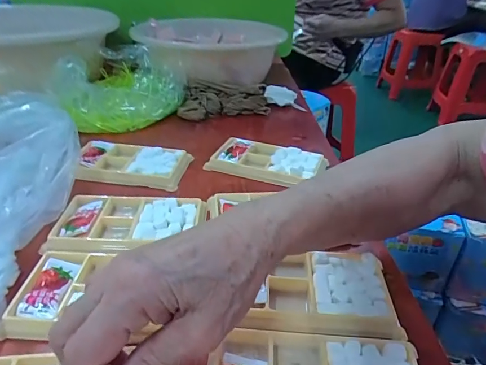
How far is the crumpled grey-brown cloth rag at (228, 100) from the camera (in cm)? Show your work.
Edges: (178, 107), (269, 107)
True size ≈ 14.5 cm
Apparent size = 269 - 178 = 91 px
Focal length ≈ 380 px
Distance = focal length · true size / apparent size = 380 · 14.5 / 91 = 60.5 cm
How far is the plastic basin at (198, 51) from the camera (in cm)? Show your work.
Edges: (128, 30), (279, 45)
True size ≈ 28.7 cm
Apparent size = √((279 - 128)² + (45 - 30)²) = 152 px
Distance = focal length · true size / apparent size = 380 · 28.7 / 152 = 71.8 cm
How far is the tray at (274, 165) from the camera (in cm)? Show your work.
Edges: (215, 151), (317, 172)
True size ≈ 12.7 cm
Apparent size = √((317 - 215)² + (172 - 151)²) = 104 px
Distance = focal length · true size / apparent size = 380 · 12.7 / 104 = 46.4 cm
